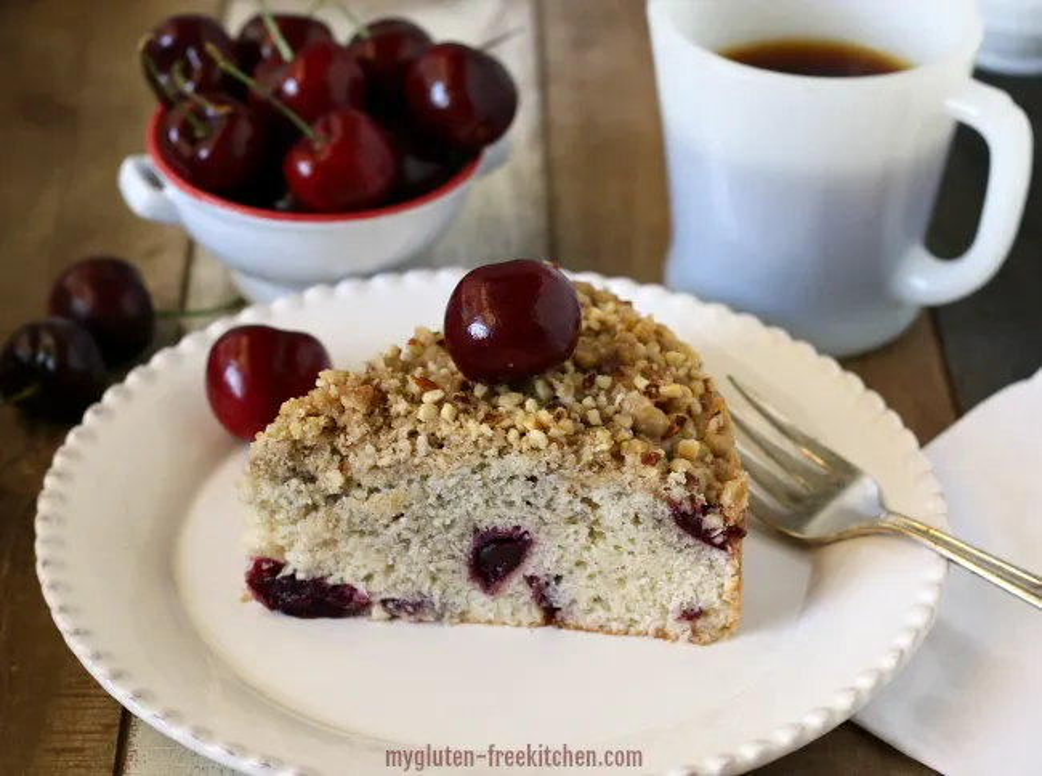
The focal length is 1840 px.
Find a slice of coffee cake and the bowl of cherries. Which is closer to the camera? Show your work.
Slice of coffee cake: pixel (508, 489), depth ≈ 35.6 cm
Bowl of cherries: pixel (315, 141), depth ≈ 41.3 cm
Depths: 35.6 < 41.3
Answer: slice of coffee cake
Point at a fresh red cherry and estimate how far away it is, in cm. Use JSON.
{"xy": [512, 321], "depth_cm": 35.0}
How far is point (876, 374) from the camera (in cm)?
43.6
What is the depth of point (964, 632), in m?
0.360
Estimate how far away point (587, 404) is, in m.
0.358
